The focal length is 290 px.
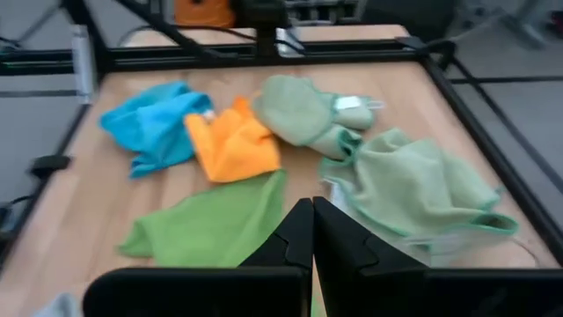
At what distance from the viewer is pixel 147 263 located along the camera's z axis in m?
0.37

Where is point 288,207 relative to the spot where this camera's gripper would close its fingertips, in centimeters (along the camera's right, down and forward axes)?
(-0.1, 5.1, 31.3)

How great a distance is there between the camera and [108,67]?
623mm

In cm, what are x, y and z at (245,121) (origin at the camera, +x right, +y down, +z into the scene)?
(-5.9, -6.1, 45.9)

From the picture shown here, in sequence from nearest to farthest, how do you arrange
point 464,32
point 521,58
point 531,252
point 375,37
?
1. point 531,252
2. point 375,37
3. point 521,58
4. point 464,32

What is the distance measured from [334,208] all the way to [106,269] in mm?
383

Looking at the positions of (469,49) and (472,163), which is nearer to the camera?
(472,163)

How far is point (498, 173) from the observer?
17.93 inches

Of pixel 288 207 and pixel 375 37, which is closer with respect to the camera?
pixel 288 207

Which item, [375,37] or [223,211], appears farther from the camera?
[375,37]

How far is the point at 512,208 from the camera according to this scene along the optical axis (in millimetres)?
420

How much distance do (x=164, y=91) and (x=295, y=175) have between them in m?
0.31

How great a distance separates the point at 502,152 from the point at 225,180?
45.5 cm

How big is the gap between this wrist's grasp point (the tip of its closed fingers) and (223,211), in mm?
319

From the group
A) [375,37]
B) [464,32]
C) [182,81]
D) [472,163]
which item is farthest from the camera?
[464,32]

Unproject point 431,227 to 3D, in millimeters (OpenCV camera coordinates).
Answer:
(195, 88, 372)

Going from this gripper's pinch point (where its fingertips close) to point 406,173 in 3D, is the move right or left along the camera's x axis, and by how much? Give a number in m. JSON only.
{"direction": "right", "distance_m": 0.161}

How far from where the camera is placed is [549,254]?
1.235 ft

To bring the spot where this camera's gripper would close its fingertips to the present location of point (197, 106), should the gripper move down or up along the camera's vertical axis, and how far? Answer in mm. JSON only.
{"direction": "up", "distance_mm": 117}

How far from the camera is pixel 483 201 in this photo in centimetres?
40.1

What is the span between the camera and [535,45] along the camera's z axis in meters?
2.31

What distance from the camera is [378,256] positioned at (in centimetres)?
6.2

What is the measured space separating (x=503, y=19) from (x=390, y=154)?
124.17 inches

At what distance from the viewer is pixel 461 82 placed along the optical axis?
199.5cm

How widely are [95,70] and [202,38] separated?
0.842 feet

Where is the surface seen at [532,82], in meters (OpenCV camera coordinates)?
(1.772, -0.552, 2.003)

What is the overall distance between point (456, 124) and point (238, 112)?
16.05 inches
